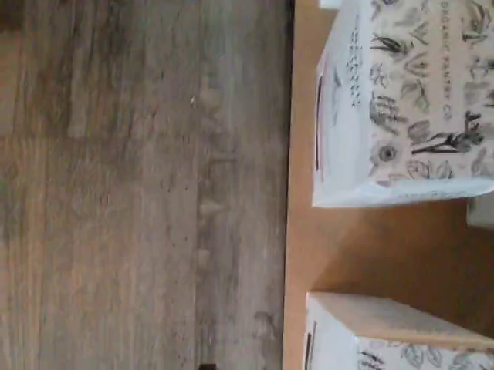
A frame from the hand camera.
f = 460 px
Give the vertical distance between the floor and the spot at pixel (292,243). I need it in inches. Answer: It's 2.7 in up.
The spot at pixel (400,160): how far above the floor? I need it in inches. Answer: It's 10.1 in up.
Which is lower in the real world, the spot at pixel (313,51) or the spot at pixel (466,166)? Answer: It's the spot at pixel (313,51).
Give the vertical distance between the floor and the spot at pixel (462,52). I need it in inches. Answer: Its height is 10.2 in.
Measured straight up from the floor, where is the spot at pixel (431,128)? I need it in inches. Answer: Its height is 10.2 in.
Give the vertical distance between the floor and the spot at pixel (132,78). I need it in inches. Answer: Its height is 0.0 in.
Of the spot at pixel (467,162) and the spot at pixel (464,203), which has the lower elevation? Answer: The spot at pixel (464,203) is lower.
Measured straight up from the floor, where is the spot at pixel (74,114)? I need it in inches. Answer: Its height is 0.0 in.
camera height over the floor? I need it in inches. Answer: The camera is at 17.8 in.
